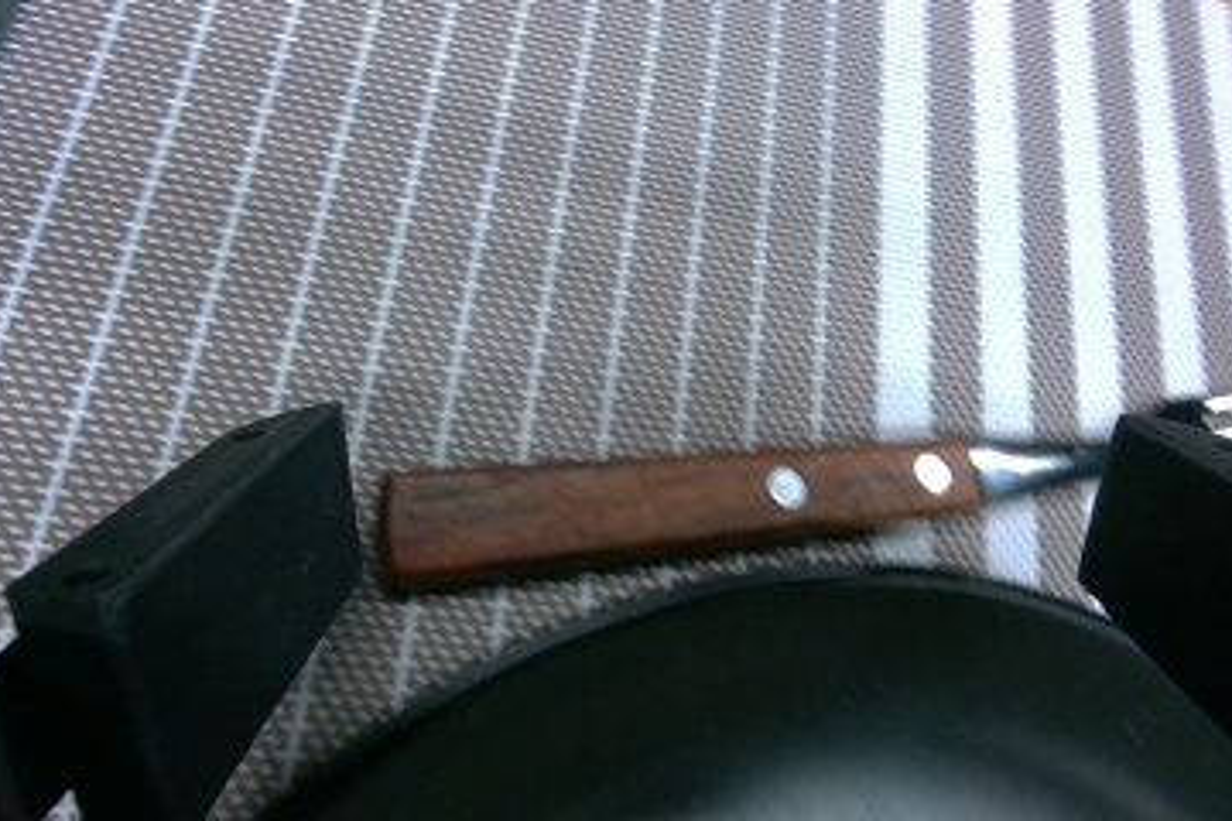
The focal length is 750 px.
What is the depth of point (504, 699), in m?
0.095
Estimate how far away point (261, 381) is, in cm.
11.2
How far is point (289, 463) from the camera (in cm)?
7.4
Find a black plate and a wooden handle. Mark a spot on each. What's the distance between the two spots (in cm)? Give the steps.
Black plate: at (850, 692), depth ≈ 10.6 cm
Wooden handle: at (480, 521), depth ≈ 10.6 cm
Difference in the image plane ≈ 5.8 cm
Depth difference = 10.6 - 10.6 = 0.0 cm
Total distance = √(difference in the image plane² + depth difference²) = √(5.8² + 0.0²) = 5.8 cm
